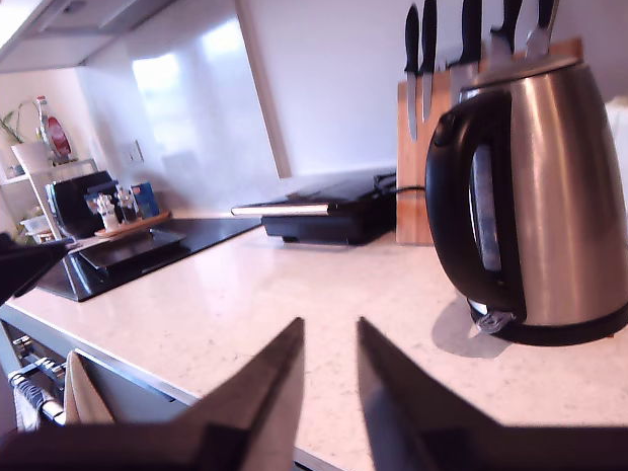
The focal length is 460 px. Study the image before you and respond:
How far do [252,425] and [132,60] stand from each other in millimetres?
1471

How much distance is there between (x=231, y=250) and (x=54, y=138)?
985 millimetres

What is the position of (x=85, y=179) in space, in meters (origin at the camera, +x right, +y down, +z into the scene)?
(-0.711, -0.174, 1.456)

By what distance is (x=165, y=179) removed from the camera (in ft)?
4.74

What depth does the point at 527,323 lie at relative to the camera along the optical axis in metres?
0.43

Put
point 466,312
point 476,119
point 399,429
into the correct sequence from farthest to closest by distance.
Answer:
point 466,312 → point 476,119 → point 399,429

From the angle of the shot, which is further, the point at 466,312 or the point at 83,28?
the point at 83,28

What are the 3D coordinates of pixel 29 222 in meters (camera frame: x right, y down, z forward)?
(-1.060, -0.049, 1.750)

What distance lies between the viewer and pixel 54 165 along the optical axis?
5.362 ft

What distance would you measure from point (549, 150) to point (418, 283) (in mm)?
309

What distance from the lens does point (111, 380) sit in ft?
2.16

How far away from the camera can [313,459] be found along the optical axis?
0.36m

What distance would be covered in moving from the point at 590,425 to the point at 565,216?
0.533 ft

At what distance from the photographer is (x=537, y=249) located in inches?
15.65

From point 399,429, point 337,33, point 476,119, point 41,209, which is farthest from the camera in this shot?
point 41,209

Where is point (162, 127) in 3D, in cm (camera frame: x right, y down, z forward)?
(-44.4, -31.9, 136.3)

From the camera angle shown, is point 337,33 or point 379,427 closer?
point 379,427

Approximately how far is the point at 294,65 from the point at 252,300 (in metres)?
0.55

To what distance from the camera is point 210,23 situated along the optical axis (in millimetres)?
1105

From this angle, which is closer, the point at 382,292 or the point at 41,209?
the point at 382,292

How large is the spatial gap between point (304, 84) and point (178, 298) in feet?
1.72

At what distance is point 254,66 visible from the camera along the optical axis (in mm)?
1070

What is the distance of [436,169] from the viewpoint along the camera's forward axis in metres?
0.37
